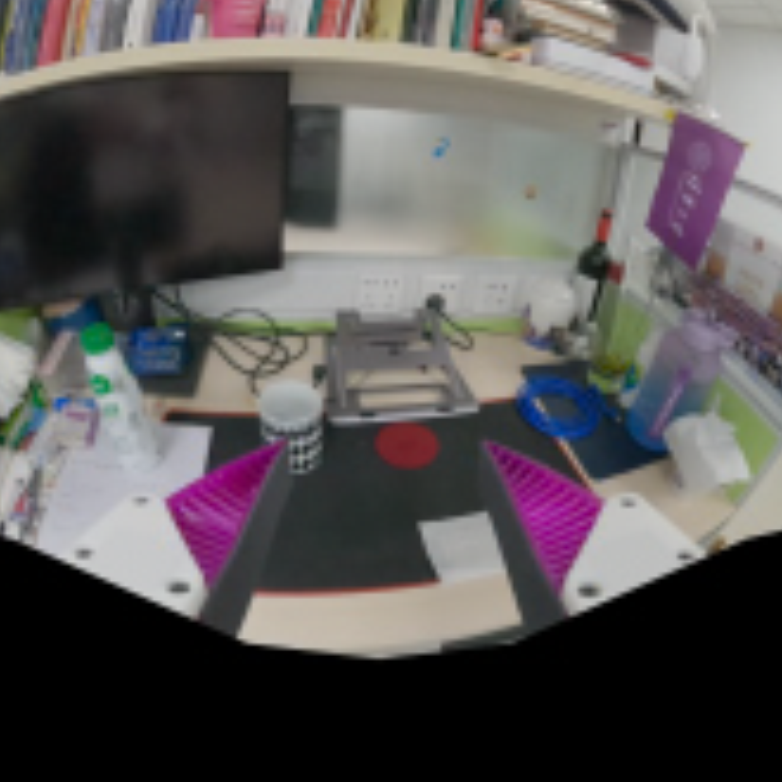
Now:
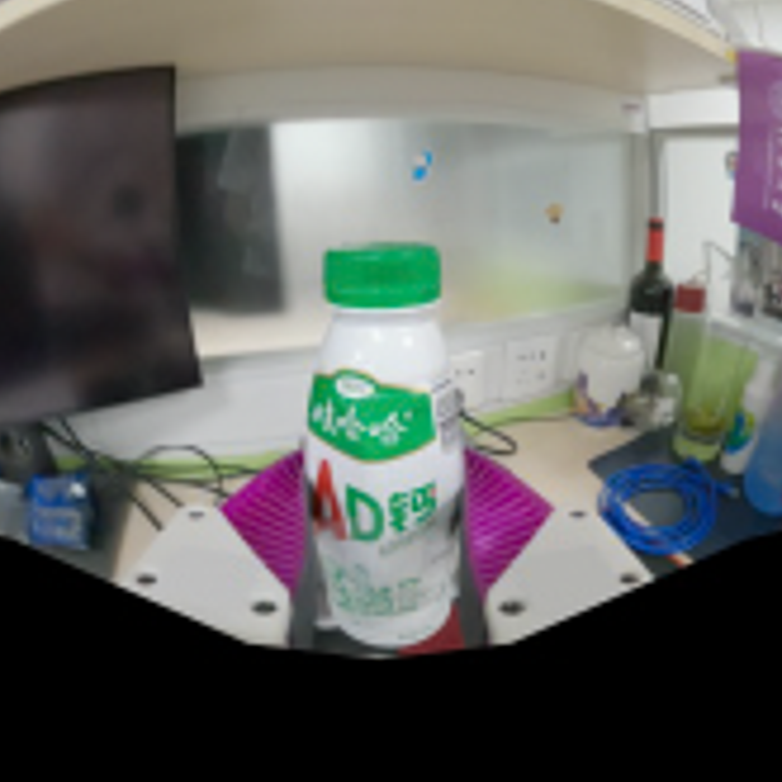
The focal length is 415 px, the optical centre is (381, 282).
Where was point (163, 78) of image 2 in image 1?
[280, 79]
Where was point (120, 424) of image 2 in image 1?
[211, 292]
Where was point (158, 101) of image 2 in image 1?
[278, 93]
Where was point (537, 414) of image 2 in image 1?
[494, 327]
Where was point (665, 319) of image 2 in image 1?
[600, 284]
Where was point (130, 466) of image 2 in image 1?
[213, 322]
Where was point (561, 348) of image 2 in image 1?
[519, 285]
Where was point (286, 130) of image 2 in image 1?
[354, 113]
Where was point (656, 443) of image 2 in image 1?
[576, 370]
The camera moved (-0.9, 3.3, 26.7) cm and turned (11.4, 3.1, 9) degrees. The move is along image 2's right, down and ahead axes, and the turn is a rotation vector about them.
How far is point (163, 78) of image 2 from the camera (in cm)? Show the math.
Match in image 1: (280, 79)
Lens distortion: too large to triangulate
Depth by eye ≈ 31.5 cm
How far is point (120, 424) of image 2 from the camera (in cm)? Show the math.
Match in image 1: (211, 292)
Lens distortion: too large to triangulate
Depth by eye ≈ 43.1 cm
